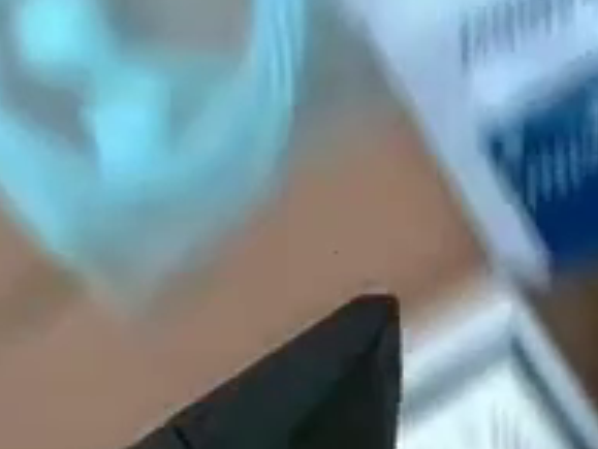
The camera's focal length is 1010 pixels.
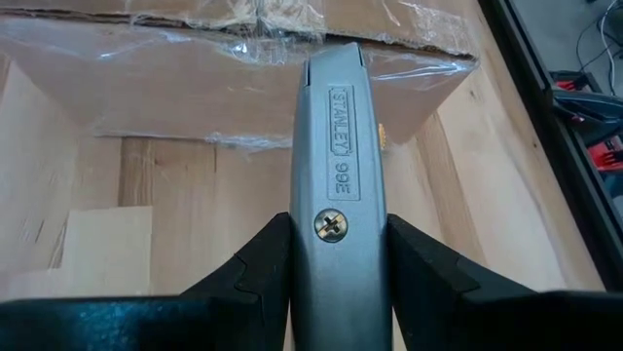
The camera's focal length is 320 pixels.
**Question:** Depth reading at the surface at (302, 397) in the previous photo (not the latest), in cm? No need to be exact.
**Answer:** 8 cm

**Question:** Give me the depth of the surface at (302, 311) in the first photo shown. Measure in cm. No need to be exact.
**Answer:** 19 cm

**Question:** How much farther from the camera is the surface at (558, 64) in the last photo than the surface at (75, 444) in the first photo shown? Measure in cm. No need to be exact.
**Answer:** 141 cm

